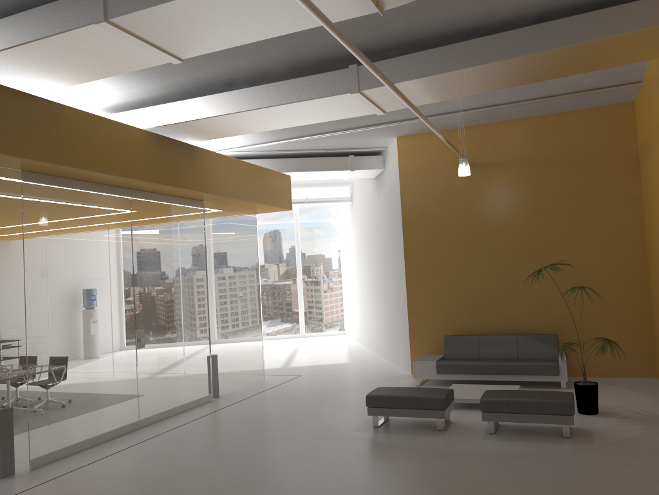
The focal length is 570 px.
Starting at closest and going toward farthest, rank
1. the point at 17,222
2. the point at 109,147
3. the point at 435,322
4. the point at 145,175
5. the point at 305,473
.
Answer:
1. the point at 305,473
2. the point at 17,222
3. the point at 109,147
4. the point at 145,175
5. the point at 435,322

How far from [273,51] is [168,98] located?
214 cm

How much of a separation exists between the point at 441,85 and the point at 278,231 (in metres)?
12.5

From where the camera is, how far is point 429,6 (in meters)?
5.60

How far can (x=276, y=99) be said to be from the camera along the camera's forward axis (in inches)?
274

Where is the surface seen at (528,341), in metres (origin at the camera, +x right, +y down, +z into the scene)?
(3.31, 1.56, 9.52)

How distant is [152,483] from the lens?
5.58 m

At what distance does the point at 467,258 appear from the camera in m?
10.3

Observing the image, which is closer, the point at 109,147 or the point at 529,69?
the point at 529,69

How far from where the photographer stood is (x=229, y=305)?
9.99m

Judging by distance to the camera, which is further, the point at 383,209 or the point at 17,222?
the point at 383,209

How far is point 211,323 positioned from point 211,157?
107 inches

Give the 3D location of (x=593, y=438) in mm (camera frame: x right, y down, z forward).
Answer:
(2869, 2072, 6198)

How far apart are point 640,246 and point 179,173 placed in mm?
7340

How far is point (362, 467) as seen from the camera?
5686 mm

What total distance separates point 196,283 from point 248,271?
62.9 inches

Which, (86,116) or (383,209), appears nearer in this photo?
(86,116)

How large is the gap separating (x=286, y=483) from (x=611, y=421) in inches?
160

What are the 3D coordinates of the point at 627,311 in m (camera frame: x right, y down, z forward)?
(4.87, 1.04, 9.31)

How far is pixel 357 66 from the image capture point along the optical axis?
6.56 metres

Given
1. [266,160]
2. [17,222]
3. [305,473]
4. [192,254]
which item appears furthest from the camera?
[266,160]

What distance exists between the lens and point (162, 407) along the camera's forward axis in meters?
8.22

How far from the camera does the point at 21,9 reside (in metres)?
5.22
